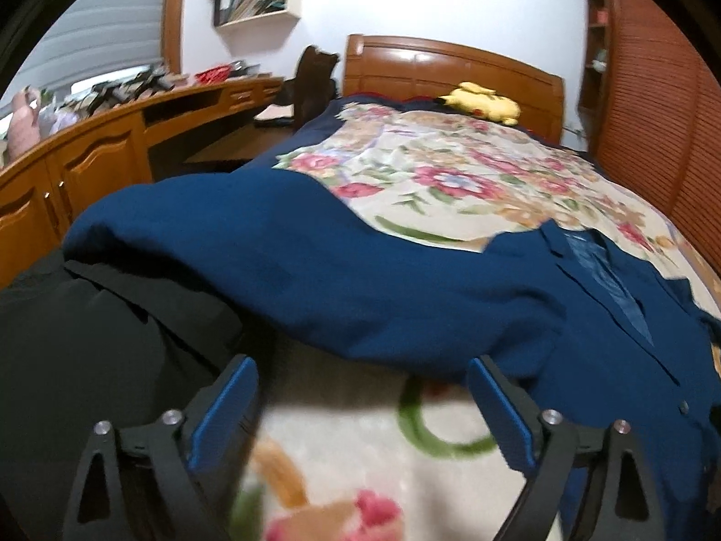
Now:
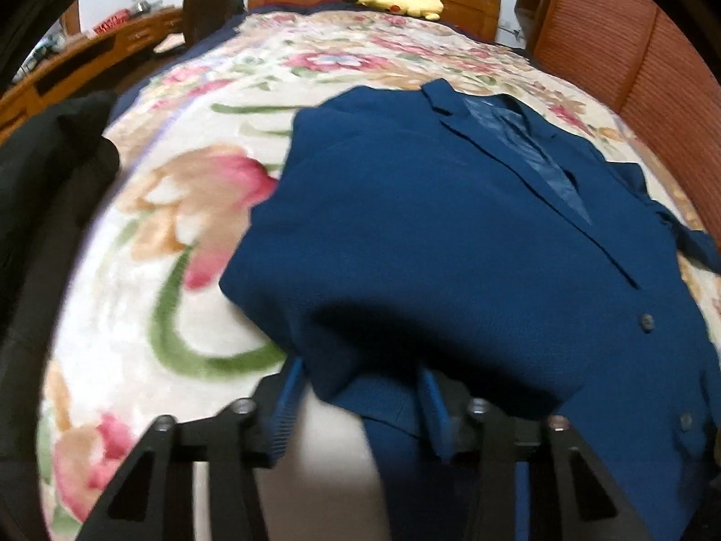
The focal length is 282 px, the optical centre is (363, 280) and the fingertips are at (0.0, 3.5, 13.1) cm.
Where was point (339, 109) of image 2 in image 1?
[497, 254]
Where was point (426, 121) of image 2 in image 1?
[548, 265]
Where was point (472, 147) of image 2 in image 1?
[578, 287]
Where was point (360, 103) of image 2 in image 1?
[508, 249]
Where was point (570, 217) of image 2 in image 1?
[639, 340]
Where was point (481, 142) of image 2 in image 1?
[583, 282]
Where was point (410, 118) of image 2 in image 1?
[538, 262]
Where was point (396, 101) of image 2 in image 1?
[527, 245]
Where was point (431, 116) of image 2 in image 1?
[550, 259]
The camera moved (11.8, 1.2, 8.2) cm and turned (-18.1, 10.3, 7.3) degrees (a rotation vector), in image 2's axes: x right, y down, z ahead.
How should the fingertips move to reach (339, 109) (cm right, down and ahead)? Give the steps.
In image 1: (497, 254)
Lens distortion: too large to triangulate
Estimated depth ≈ 21.8 cm
Right of the camera ≈ -2.2 cm
Down from the camera ≈ -15.3 cm
From the fingertips = (right, down, depth) − fingertips = (-2.2, -15.3, 21.8) − (0.0, 3.5, 13.1) = (-2.2, -18.8, 8.7) cm
Would the fingertips close on that exact spot? no
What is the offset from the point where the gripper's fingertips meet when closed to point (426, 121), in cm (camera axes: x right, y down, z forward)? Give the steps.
In image 1: (548, 265)
Lens distortion: too large to triangulate
Estimated depth ≈ 24.7 cm
Right of the camera ≈ 6.3 cm
Down from the camera ≈ -16.0 cm
From the fingertips = (right, down, depth) − fingertips = (6.3, -16.0, 24.7) − (0.0, 3.5, 13.1) = (6.3, -19.5, 11.6) cm
Would the fingertips close on that exact spot? no
